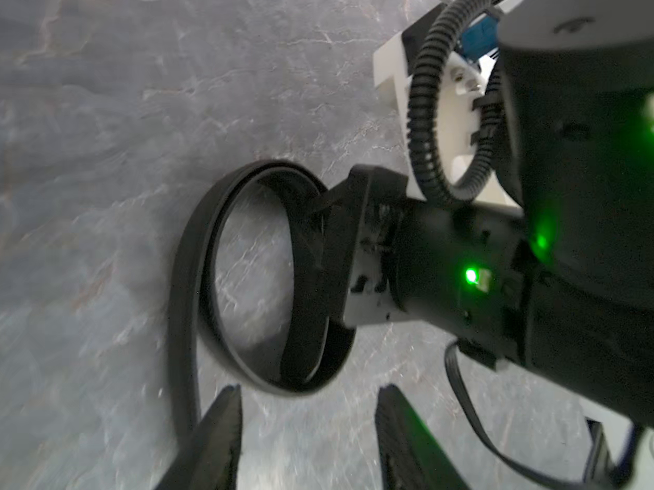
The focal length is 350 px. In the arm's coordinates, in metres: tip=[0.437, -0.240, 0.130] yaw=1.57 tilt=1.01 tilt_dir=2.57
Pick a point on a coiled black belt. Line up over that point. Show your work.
Coiled black belt: at (282, 178)
Where the gripper would land: (157, 362)
Offset right in the image ≈ 0.065 m
Offset up in the image ≈ 0.109 m
Image right, in the arm's axes = (cos(yaw), sin(yaw)) = (cos(1.57), sin(1.57)) = (0.001, 1.000)
Image up, in the arm's axes = (-sin(yaw), cos(yaw)) = (-1.000, 0.001)
Move = offset right × image right + offset up × image up = 0.065 × (0.001, 1.000) + 0.109 × (-1.000, 0.001) = (-0.109, 0.065) m
New position = tip + move = (0.437, -0.240) + (-0.109, 0.065) = (0.328, -0.175) m
Length of the move = √((-0.109)² + 0.065²) = 0.127 m
Lined up before moving (within 0.02 m)? 0.127 ≥ 0.02, so no
